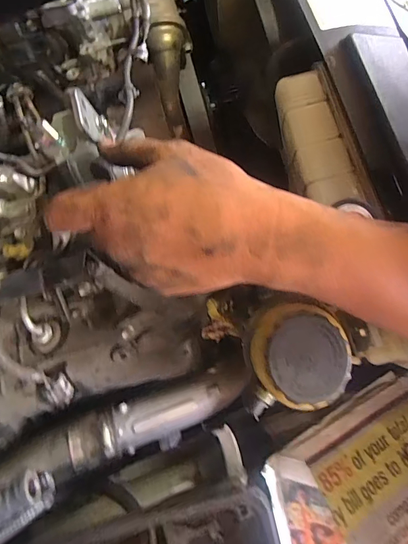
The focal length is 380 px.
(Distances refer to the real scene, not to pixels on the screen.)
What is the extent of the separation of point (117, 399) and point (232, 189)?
387mm

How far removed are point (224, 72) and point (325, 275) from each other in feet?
1.647

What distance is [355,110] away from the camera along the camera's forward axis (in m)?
0.326

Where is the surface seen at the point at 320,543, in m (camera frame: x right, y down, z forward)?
(0.118, 0.245, 0.434)

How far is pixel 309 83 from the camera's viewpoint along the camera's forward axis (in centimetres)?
34.6

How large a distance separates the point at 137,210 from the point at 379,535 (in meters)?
0.445

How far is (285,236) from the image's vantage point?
22.4 centimetres

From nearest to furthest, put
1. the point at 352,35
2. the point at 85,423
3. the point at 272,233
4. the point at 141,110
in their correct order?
1. the point at 272,233
2. the point at 352,35
3. the point at 141,110
4. the point at 85,423

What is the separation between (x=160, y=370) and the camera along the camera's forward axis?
501 mm

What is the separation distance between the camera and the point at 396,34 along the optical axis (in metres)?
0.344

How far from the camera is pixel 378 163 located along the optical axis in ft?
1.055

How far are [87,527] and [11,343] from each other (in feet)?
0.666

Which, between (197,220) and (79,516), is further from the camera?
(79,516)

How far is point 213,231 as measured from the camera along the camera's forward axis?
0.228 m

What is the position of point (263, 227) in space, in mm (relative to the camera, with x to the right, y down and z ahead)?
(37, -30, 224)

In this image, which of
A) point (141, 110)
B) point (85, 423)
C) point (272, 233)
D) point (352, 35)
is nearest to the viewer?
point (272, 233)

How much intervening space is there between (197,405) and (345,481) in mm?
185

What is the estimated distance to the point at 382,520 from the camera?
47.5 centimetres

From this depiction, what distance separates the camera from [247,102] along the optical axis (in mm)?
557

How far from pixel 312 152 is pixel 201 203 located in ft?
0.575

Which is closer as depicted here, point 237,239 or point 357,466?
point 237,239

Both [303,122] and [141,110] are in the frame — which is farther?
[141,110]

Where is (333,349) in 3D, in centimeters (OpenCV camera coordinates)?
(10.5, 5.4, 31.8)
